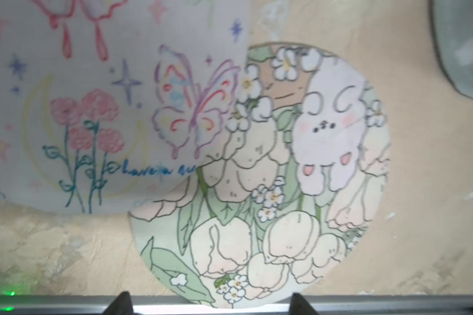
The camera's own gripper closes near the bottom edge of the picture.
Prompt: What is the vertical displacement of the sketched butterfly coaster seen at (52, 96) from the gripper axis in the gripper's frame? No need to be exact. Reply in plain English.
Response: The TCP, moving up or down in the tool frame to center on the sketched butterfly coaster seen at (52, 96), needs to go 8 cm up.

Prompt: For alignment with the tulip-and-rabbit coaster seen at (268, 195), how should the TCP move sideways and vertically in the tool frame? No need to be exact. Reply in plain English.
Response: The end effector points straight at the tulip-and-rabbit coaster seen at (268, 195) after shifting 3 cm right and 1 cm up.

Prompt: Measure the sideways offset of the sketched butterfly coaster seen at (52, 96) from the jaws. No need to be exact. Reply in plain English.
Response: Compared with the fingertips, the sketched butterfly coaster seen at (52, 96) sits off to the side by 8 cm left.

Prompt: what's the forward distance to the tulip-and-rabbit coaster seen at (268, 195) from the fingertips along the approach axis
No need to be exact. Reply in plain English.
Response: Depth-wise, along the approach, the tulip-and-rabbit coaster seen at (268, 195) lies in front of the fingers by 7 cm.

